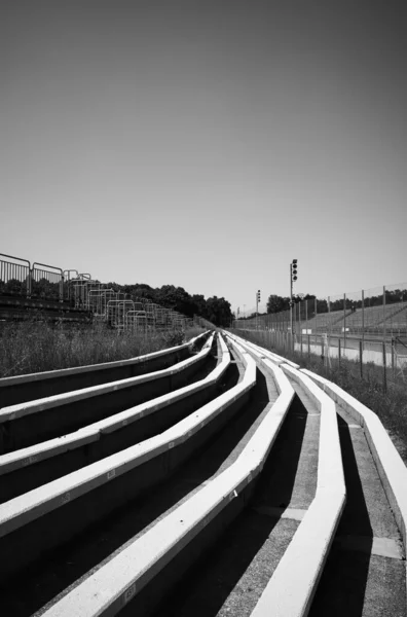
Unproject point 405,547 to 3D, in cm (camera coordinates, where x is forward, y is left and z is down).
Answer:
(231, -115, 136)

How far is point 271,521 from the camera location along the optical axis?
8.65ft

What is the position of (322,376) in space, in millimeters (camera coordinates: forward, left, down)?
(9414, -2754, 1586)

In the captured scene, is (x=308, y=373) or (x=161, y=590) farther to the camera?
(x=308, y=373)

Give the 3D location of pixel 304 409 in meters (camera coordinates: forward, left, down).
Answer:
(5.87, -1.46, 1.46)

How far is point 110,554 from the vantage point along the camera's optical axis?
2.08 metres

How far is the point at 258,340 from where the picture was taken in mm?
31453

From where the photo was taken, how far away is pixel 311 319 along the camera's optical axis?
21.1 m

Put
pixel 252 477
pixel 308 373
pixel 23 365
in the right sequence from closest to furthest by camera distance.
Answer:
pixel 252 477 < pixel 23 365 < pixel 308 373

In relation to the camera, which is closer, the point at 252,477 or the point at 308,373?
the point at 252,477

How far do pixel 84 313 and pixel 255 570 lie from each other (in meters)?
12.9

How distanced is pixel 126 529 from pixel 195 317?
1966 inches

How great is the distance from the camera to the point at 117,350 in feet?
20.7

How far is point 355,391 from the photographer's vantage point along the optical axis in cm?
737

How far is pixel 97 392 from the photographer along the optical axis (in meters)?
3.89

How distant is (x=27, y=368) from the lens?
424cm

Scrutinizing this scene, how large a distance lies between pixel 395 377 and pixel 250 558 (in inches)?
278

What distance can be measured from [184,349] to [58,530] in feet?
24.7

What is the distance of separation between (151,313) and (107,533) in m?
16.7

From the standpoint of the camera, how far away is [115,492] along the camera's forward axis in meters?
2.52

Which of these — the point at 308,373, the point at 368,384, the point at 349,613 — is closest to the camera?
the point at 349,613

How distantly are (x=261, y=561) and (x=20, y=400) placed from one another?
8.03 ft
